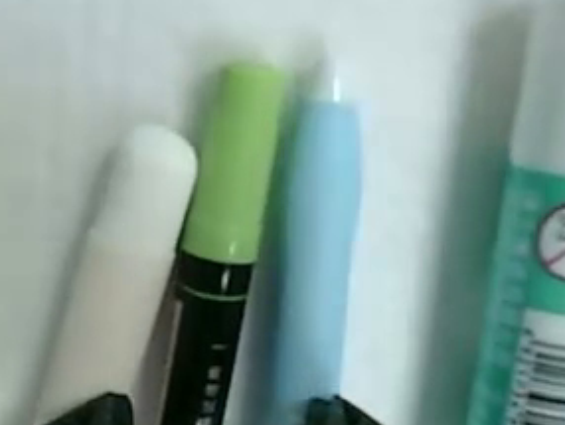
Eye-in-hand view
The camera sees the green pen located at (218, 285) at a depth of 14.6 cm.
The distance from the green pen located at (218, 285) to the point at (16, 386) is 4.4 cm.
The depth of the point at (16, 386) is 15.6 cm.
